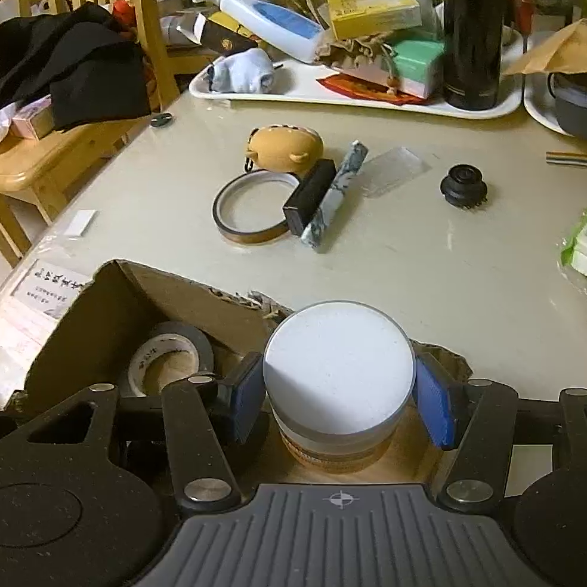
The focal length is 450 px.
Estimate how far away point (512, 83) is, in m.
0.474
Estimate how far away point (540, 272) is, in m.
0.317
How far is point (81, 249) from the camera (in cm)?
39.7
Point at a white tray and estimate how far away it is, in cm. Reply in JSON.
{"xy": [297, 85], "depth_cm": 54.3}
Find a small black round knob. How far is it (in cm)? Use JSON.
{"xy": [463, 187], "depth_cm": 36.0}
